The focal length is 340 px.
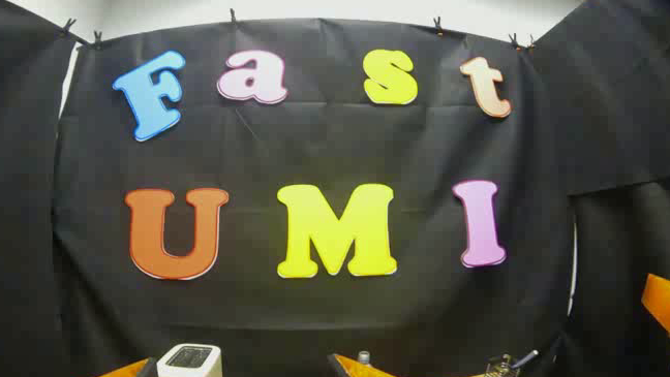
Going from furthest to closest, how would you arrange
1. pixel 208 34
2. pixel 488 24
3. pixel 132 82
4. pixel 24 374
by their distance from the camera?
pixel 488 24 → pixel 208 34 → pixel 132 82 → pixel 24 374

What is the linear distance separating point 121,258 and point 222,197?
36.8cm

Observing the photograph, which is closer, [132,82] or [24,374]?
[24,374]

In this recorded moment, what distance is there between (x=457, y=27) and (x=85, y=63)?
154.7 cm

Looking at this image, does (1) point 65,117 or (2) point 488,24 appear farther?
(2) point 488,24

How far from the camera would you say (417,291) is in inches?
36.58

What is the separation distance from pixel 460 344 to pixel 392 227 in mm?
476

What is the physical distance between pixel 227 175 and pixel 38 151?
623 millimetres

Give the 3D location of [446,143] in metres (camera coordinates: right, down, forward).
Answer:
(0.376, -0.174, 1.054)

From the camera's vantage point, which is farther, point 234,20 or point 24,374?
point 234,20

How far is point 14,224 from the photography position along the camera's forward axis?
0.579 m

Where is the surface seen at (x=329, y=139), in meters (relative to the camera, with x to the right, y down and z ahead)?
(-0.013, -0.171, 1.021)

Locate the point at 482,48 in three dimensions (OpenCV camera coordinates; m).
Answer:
(0.666, -0.676, 1.193)

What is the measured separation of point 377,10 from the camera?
126.5cm

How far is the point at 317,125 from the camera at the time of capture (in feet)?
3.360

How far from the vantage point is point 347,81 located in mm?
1085

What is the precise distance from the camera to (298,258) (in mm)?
913

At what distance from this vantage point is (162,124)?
2.989 ft

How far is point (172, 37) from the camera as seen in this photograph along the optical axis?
3.271 feet

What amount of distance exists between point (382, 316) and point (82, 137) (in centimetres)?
114.3

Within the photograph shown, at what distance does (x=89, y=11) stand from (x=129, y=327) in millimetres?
1664

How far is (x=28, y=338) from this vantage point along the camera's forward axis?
51.3cm

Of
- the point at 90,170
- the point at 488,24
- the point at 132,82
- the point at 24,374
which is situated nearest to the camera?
the point at 24,374
